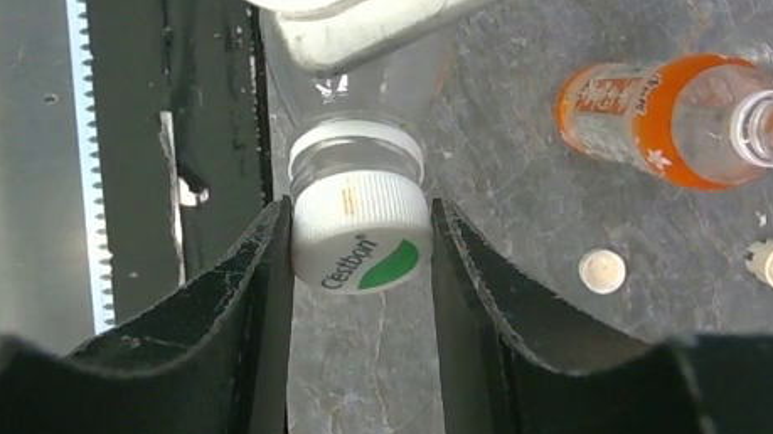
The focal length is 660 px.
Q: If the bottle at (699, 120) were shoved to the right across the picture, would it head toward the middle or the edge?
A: the edge
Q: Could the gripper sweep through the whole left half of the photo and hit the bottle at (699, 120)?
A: no
